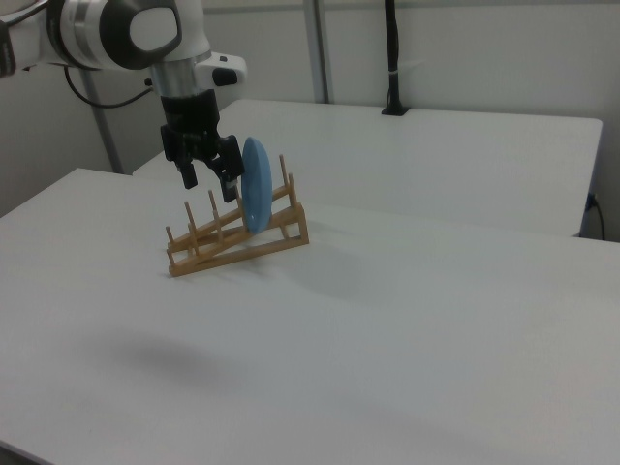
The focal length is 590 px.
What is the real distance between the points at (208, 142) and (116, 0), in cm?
23.0
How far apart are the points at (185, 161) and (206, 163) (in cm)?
7.9
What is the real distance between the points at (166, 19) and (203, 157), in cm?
20.8
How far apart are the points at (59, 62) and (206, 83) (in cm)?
18.4
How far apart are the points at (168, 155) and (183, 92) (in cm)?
15.7
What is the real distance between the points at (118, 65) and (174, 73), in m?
0.09
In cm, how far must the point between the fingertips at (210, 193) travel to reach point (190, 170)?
5.1
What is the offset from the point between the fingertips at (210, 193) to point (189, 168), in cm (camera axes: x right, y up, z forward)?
-3.5, 4.0, 1.0
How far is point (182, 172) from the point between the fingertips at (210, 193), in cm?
5.5
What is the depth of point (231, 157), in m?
0.83
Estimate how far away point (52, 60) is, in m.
0.73
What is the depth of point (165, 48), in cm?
71.7
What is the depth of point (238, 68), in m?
0.79
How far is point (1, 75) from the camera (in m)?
0.68
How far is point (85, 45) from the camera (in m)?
0.69
